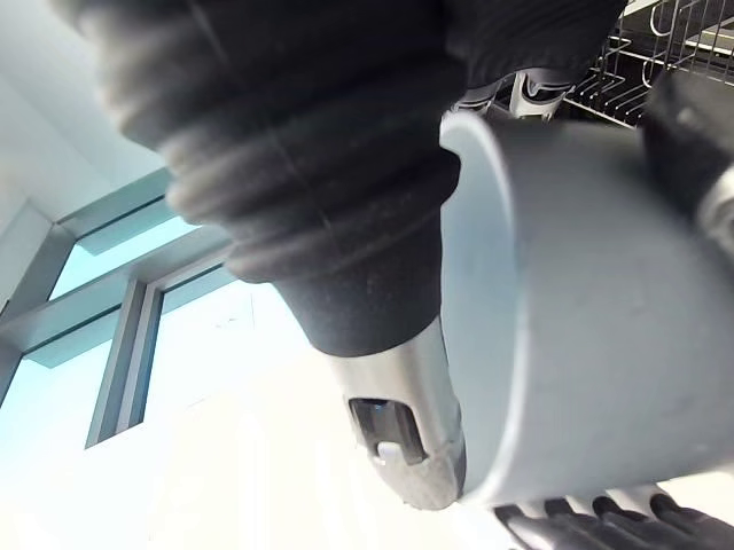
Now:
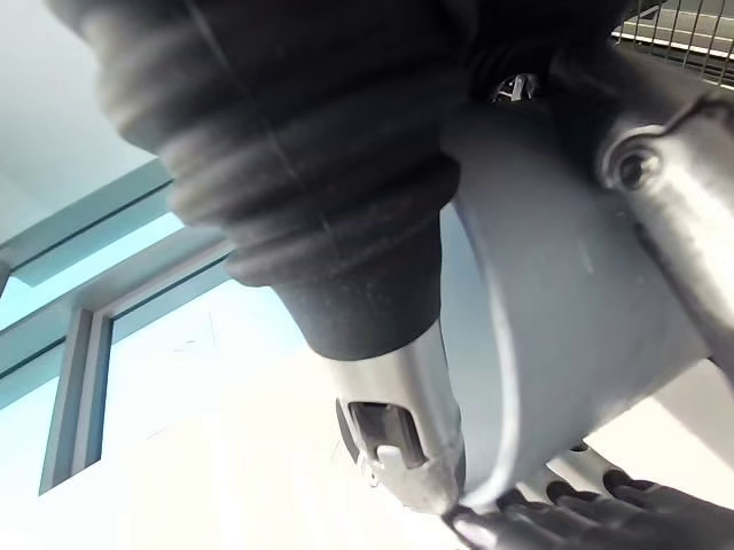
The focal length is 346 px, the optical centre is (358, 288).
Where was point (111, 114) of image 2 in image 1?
on the gripper
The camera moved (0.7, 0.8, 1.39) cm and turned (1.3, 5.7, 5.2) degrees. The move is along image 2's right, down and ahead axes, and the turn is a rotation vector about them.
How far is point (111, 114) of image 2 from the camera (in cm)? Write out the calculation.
In image 1: it moves with the camera, so can't triangulate
Depth by eye ≈ 4.9 cm
